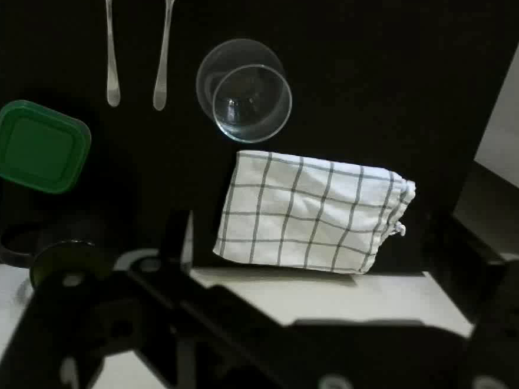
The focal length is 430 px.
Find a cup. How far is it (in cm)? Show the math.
Location: (244, 95)
Edge pixels: (211, 51), (281, 128)
Size in pixels = √((281 − 211)² + (128 − 51)²) = 104 px
Physical size ≈ 10.6 cm
Distance = focal length × physical size / size in pixels = 430 × 10.6 / 104 = 43.8 cm
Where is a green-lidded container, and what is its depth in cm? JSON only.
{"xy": [40, 145], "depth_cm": 44.3}
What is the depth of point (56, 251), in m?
0.41
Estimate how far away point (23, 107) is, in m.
0.42
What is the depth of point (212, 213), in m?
0.55
